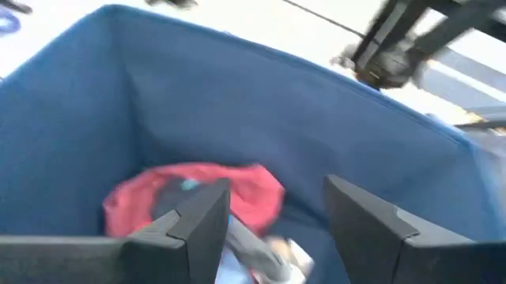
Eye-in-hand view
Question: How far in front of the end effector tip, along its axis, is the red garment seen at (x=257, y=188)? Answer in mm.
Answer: 223 mm

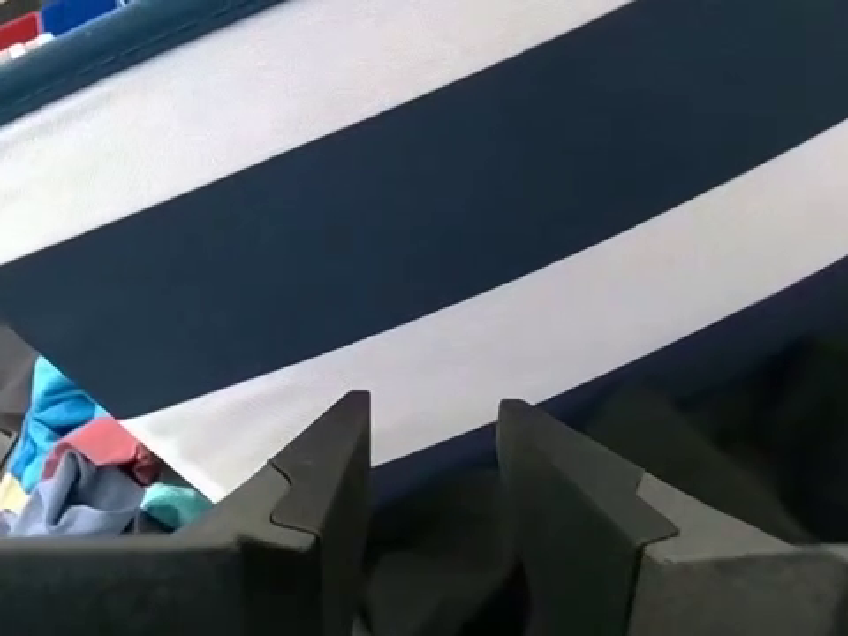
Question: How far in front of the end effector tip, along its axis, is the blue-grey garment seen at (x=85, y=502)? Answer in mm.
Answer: 179 mm

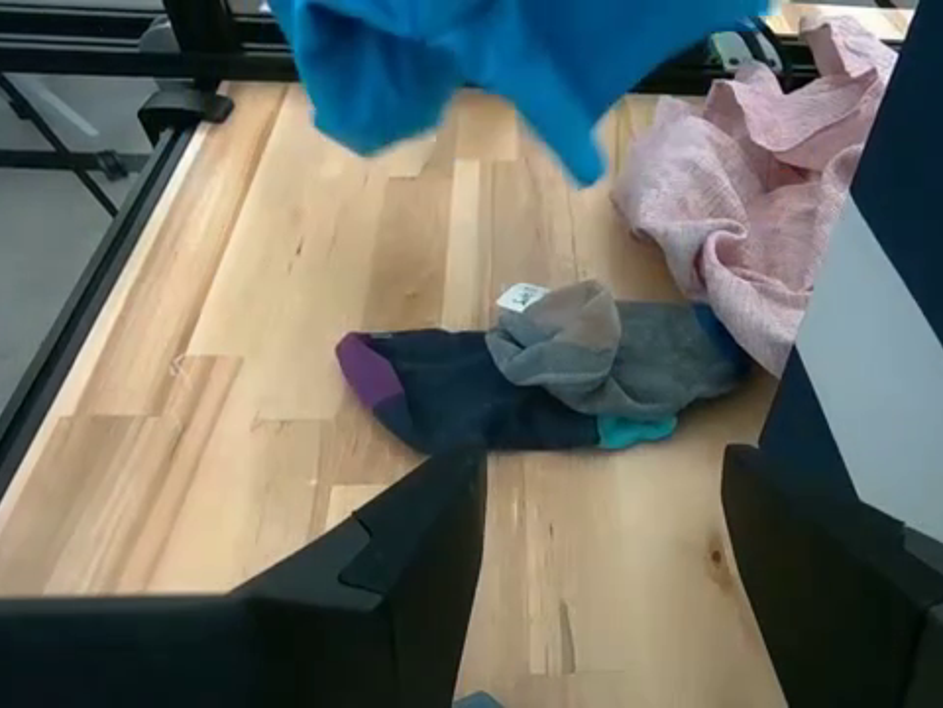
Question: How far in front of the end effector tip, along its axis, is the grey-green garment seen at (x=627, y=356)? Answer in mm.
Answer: 193 mm

